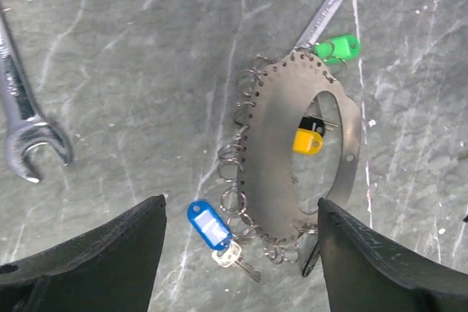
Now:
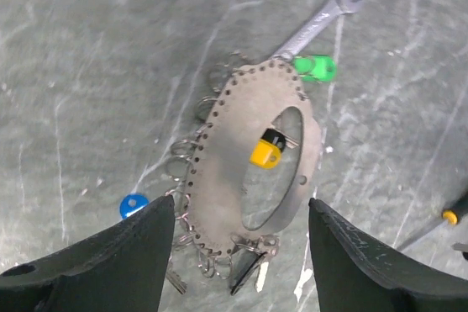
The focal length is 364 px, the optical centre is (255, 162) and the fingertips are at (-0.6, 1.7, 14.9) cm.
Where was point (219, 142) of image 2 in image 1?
[259, 140]
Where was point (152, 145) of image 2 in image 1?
[202, 156]
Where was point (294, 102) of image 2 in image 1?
[324, 86]
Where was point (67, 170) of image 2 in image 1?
[138, 191]
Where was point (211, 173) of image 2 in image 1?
[259, 169]
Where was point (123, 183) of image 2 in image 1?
[186, 193]
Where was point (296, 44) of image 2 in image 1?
[313, 32]
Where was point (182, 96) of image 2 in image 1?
[219, 107]
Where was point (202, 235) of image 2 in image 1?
[264, 226]
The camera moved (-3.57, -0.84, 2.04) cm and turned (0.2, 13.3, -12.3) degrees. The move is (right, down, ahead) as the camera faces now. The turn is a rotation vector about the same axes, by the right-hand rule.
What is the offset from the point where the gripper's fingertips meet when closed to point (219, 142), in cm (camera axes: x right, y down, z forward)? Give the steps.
Same point in image 1: (259, 140)
Lens distortion: small
Corrected for the turn = (259, 140) rotated by (-0.2, -13.3, 12.3) degrees = (178, 133)
Parallax in x = 178 - 219 = -41 px
Pixels from centre = 178 - 255 = -77 px
Depth = (focal length · move right - pixels from centre · move ahead) / parallax = (364 · (-3.57) - (-77) · 2.04) / (-41) = (-1299.48 - (-157.08)) / (-41) = -1142.4 / (-41) = 27.9 cm
Right of the camera = (x - centre x) · depth / focal length = (219 - 255) · 27.9 / 364 = -2.8 cm
Down from the camera = (y - centre y) · depth / focal length = (142 - 162) · 27.9 / 364 = -1.5 cm
Offset = (right, down, depth) - fingertips = (-2.8, -1.5, 27.9) - (-0.6, 1.7, 14.9) = (-2.2, -3.2, 13.0) cm
Between the fingers? no
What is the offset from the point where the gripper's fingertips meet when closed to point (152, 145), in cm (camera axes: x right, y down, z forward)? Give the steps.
Same point in image 1: (202, 156)
Lens distortion: small
Corrected for the turn = (202, 156) rotated by (-0.2, -13.3, 12.3) degrees = (114, 136)
Parallax in x = 114 - 152 = -38 px
Pixels from centre = 114 - 255 = -141 px
Depth = (focal length · move right - pixels from centre · move ahead) / parallax = (364 · (-3.57) - (-141) · 2.04) / (-38) = (-1299.48 - (-287.64)) / (-38) = -1011.84 / (-38) = 26.6 cm
Right of the camera = (x - centre x) · depth / focal length = (152 - 255) · 26.6 / 364 = -7.5 cm
Down from the camera = (y - centre y) · depth / focal length = (145 - 162) · 26.6 / 364 = -1.2 cm
Offset = (right, down, depth) - fingertips = (-7.5, -1.2, 26.6) - (-0.6, 1.7, 14.9) = (-6.9, -2.9, 11.7) cm
Between the fingers? no
